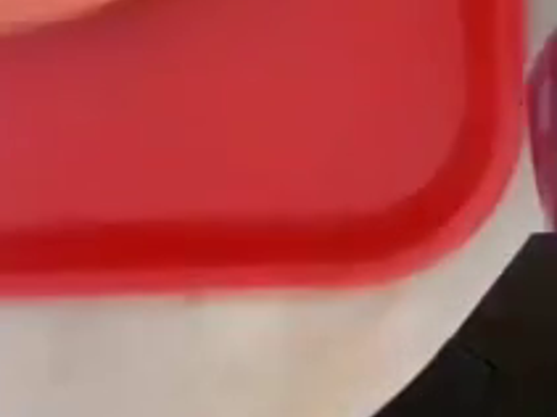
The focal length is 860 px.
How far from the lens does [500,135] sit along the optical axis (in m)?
0.283

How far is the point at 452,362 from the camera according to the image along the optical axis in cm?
7.0

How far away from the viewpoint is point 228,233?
32.6 cm

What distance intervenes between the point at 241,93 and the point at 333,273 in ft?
0.234

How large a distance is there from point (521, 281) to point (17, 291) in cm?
27.1

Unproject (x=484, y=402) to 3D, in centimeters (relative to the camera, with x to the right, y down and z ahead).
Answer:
(1.5, 1.4, 6.3)

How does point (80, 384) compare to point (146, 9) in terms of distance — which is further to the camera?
point (80, 384)

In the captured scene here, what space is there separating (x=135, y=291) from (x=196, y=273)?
0.075 ft

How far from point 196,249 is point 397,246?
0.237 ft

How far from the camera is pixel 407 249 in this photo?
0.300 metres

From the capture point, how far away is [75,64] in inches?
12.53

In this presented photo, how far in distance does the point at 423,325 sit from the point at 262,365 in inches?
2.54

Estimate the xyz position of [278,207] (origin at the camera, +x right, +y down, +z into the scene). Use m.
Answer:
(0.001, -0.001, 0.323)

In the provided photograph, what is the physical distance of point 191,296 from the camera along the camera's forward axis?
343 mm

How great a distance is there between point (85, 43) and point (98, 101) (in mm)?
21

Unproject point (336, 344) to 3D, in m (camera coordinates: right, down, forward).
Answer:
(0.024, 0.052, 0.341)

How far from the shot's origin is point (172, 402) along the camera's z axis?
0.361m

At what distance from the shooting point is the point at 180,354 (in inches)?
13.90

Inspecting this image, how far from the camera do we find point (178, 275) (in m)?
0.320
